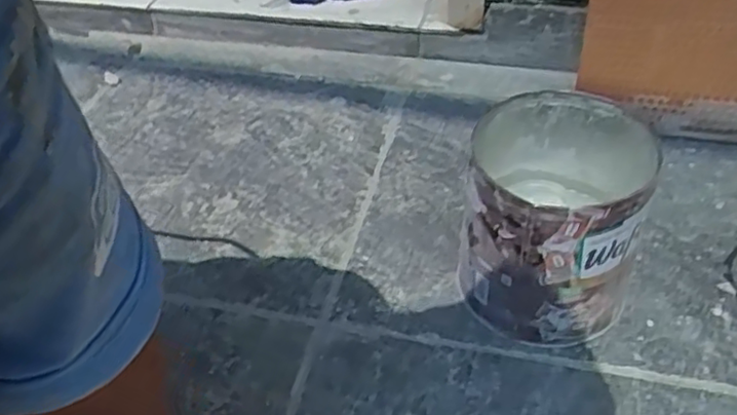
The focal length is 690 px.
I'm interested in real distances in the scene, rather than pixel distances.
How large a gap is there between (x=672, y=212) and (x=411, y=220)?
266 millimetres

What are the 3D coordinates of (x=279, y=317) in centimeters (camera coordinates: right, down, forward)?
(-7.9, 9.9, 61.3)

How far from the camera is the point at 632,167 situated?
0.573 meters

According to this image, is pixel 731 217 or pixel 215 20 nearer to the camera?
pixel 731 217

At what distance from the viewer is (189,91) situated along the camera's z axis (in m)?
0.907

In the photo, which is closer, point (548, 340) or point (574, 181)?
point (548, 340)

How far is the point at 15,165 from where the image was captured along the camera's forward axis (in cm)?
18.1

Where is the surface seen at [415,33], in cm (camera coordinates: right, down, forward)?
(6.3, -23.3, 91.8)

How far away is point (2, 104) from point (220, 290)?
0.471 metres

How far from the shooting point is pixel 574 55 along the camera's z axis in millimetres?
872

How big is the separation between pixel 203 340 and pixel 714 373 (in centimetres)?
42.4

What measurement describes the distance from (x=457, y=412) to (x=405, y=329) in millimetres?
90

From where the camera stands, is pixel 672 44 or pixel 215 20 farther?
pixel 215 20

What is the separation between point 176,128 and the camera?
2.789 ft

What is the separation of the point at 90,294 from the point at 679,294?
1.773 feet

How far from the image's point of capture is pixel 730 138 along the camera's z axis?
30.46 inches

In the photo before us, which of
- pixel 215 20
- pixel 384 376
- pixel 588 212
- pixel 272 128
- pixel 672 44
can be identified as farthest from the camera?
pixel 215 20

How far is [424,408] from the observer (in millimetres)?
535

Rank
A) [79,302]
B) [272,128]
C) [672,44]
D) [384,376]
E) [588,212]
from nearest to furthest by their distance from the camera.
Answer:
[79,302] < [588,212] < [384,376] < [672,44] < [272,128]

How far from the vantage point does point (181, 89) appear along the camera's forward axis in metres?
0.917

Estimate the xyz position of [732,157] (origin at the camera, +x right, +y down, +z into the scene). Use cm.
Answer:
(39.7, -5.4, 74.7)

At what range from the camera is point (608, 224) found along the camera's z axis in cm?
48.5

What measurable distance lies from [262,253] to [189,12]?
47.6 centimetres
